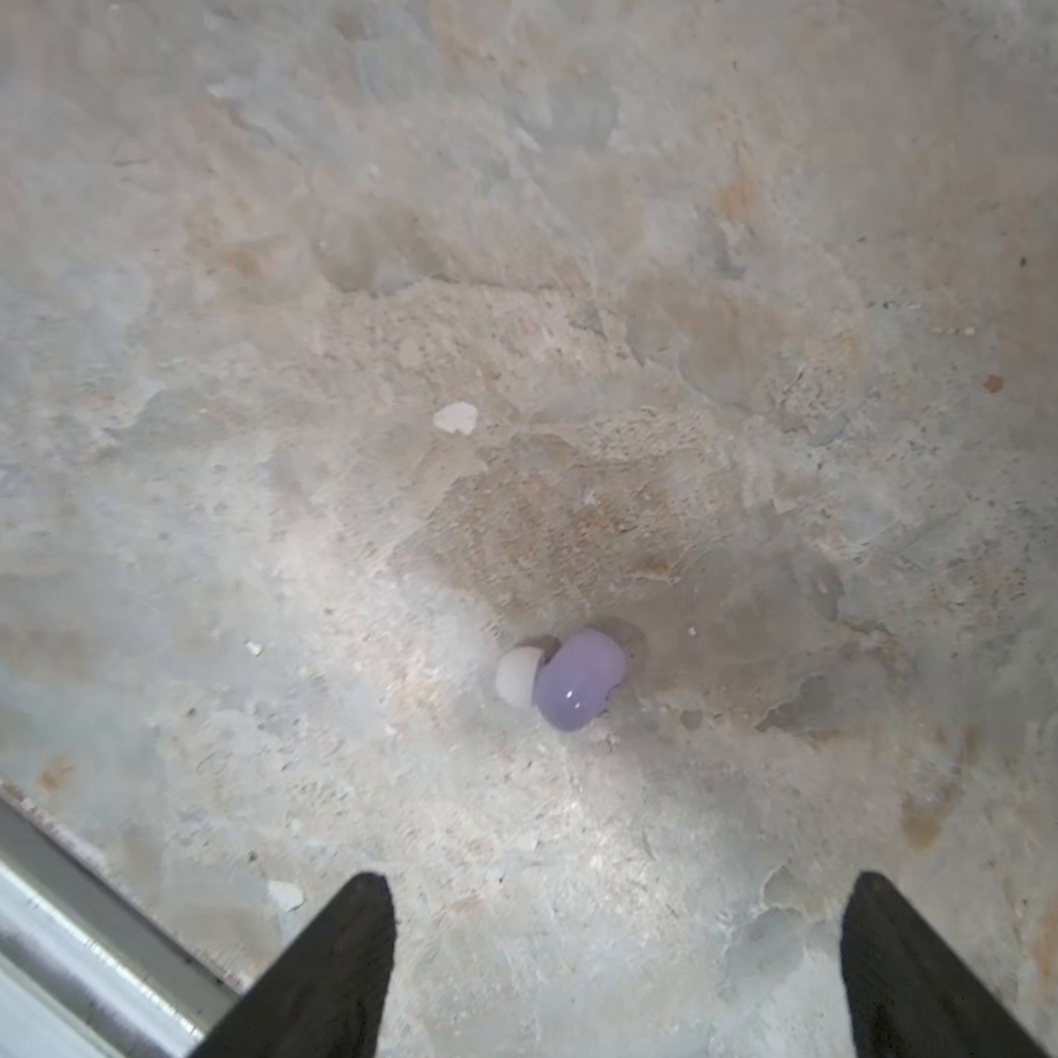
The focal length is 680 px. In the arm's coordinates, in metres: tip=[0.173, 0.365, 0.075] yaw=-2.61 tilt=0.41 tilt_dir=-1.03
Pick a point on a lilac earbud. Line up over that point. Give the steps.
Lilac earbud: at (582, 674)
Going straight down, the gripper lands at: (597, 744)
Error right in the picture ≈ -0.004 m
Error up in the picture ≈ 0.017 m
Picture right, in the arm's axes = (cos(yaw), sin(yaw)) = (cos(-2.61), sin(-2.61)) = (-0.862, -0.507)
Picture up, in the arm's axes = (-sin(yaw), cos(yaw)) = (0.507, -0.862)
Move = error right × picture right + error up × picture up = -0.004 × (-0.862, -0.507) + 0.017 × (0.507, -0.862) = (0.012, -0.013) m
Goal = tip + move = (0.173, 0.365) + (0.012, -0.013) = (0.185, 0.352) m
Distance to move = √(0.012² + (-0.013)²) = 0.018 m
Lined up to begin with (within 0.02 m)? 0.018 < 0.02, so yes
